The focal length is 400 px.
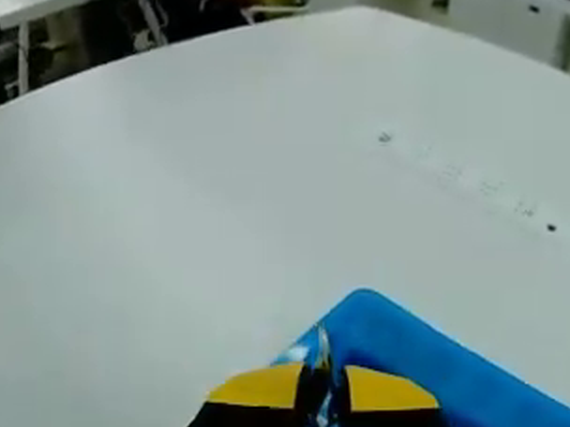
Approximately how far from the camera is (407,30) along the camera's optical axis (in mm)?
775

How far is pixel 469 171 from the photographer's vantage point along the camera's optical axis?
374 mm

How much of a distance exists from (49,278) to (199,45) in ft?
1.751

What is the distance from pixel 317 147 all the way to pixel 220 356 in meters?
0.247

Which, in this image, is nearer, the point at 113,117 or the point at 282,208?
the point at 282,208

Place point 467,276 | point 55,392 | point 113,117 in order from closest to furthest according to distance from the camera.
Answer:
point 55,392
point 467,276
point 113,117

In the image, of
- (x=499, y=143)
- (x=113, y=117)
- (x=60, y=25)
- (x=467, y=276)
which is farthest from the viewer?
(x=60, y=25)

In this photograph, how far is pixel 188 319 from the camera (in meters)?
0.248

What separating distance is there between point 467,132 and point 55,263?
455 mm

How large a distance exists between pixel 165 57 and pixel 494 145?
0.534m

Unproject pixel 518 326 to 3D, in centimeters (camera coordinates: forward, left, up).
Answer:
(23.4, -15.9, -8.4)

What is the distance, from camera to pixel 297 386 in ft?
0.297

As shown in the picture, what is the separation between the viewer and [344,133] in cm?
42.6

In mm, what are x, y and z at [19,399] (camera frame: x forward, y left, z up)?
(189, 169, -122)

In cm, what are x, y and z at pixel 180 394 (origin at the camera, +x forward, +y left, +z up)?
(20.9, 6.2, -10.6)

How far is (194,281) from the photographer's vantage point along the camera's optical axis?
0.273 meters

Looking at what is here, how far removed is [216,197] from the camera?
343 millimetres

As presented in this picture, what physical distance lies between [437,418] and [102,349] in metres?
0.218

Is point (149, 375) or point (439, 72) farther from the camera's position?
point (439, 72)

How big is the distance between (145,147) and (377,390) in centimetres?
37.7

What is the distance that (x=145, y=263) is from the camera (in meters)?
0.284

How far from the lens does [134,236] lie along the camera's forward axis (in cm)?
30.4
